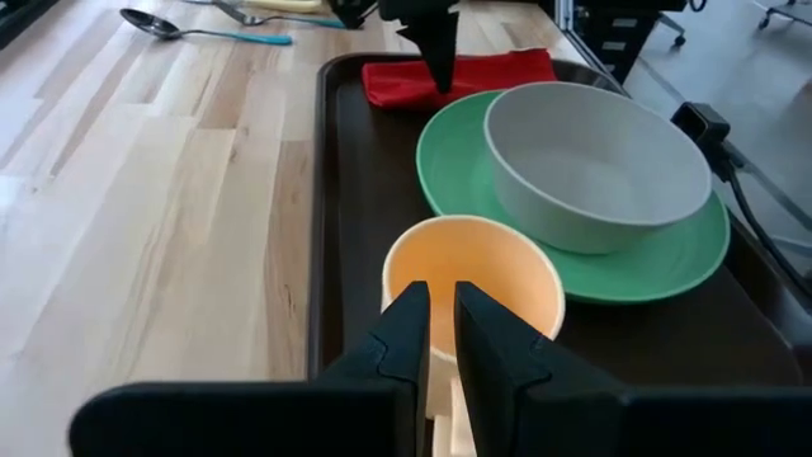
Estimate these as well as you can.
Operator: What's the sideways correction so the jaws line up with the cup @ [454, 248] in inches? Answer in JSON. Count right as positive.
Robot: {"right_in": 0.6}
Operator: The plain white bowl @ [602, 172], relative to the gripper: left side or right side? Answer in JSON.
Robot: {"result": "right"}
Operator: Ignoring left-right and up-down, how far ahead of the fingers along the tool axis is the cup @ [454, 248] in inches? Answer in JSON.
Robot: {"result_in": 4.8}
